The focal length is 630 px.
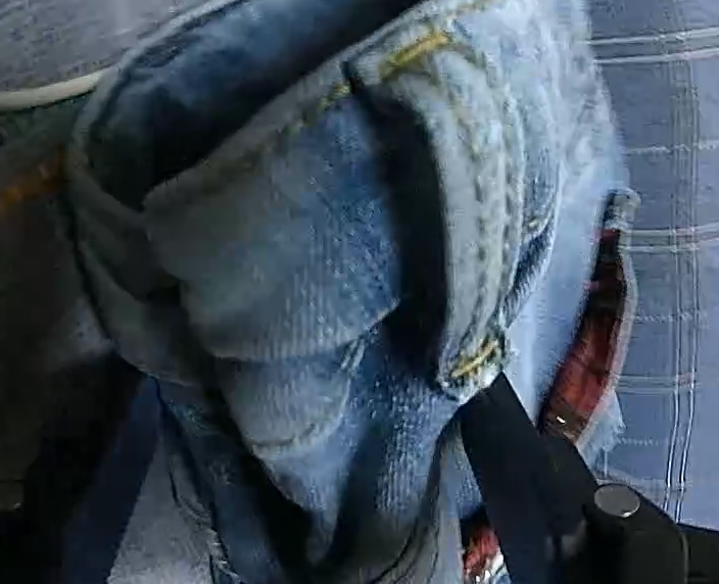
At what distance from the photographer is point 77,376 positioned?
103 millimetres

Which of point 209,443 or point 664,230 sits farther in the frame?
point 664,230

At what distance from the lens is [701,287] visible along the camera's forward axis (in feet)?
1.483

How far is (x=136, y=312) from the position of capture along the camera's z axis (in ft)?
0.281

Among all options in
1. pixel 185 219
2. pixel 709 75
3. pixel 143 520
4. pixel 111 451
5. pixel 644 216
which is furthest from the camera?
pixel 644 216

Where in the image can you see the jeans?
(379,275)

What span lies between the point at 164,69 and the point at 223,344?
0.185ft

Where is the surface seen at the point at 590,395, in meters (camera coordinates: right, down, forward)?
(0.053, 0.025, 0.138)

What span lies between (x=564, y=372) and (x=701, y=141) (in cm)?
34.1

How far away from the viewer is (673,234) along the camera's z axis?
43.5 centimetres

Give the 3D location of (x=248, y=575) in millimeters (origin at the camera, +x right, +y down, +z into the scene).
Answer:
(-21, 57, 114)

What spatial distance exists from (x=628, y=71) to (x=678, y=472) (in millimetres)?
405

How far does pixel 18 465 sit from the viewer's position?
0.095 meters

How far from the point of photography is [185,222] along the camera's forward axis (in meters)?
0.059

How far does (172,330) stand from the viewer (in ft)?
0.277

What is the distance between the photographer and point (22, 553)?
6.6 centimetres

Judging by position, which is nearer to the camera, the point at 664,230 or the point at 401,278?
the point at 401,278

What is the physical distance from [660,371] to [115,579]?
499 mm
